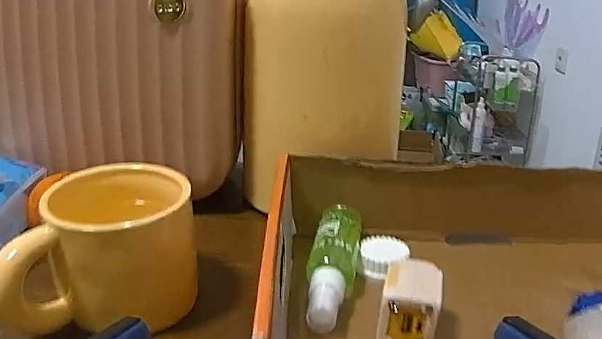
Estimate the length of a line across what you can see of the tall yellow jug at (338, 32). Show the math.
True span ~ 13.2 cm
Edge pixels: (246, 21), (405, 41)
Apparent span = sqrt((405 - 246)**2 + (41 - 21)**2) = 160 px
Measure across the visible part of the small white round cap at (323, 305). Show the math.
True span ~ 4.2 cm
Edge pixels: (318, 333), (331, 267)
Apparent span = sqrt((331 - 318)**2 + (333 - 267)**2) = 67 px
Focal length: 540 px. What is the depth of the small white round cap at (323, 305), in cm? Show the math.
Distance = focal length * true span / apparent span = 540 * 4.2 / 67 = 33.9 cm
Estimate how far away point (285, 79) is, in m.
0.418
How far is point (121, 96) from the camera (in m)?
0.411
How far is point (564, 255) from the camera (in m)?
0.414
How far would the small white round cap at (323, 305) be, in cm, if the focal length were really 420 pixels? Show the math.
Distance = focal length * true span / apparent span = 420 * 4.2 / 67 = 26.3 cm
